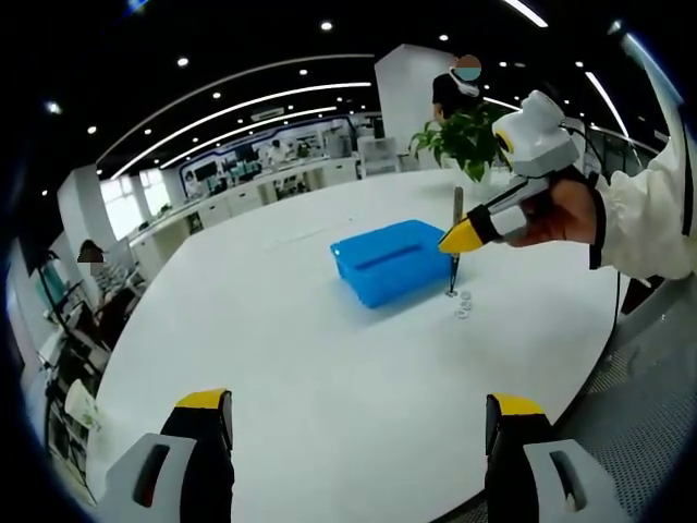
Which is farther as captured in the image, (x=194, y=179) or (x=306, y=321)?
(x=194, y=179)

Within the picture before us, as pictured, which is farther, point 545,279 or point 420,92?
point 420,92

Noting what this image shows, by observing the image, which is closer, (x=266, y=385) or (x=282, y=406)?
(x=282, y=406)

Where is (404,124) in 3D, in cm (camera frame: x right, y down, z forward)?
(61.9, -226.9, 270.0)

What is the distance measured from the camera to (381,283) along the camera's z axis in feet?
0.92

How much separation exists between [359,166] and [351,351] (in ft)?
9.13

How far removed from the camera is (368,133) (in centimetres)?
470.2

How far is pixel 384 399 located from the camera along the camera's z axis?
192mm

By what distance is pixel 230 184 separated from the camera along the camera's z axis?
440.9cm

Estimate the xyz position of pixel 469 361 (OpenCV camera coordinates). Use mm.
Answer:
(111, 80, 208)

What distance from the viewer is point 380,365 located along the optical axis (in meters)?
0.23

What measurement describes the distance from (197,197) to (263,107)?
2.62 metres

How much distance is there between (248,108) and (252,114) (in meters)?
0.31

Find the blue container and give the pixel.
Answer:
(387, 262)

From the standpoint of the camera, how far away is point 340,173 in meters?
2.51

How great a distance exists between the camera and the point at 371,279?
0.885 ft

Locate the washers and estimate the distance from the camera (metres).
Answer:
(462, 307), 0.272 metres

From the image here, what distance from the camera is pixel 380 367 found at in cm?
22.3

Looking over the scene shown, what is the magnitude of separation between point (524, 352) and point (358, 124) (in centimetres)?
585.3
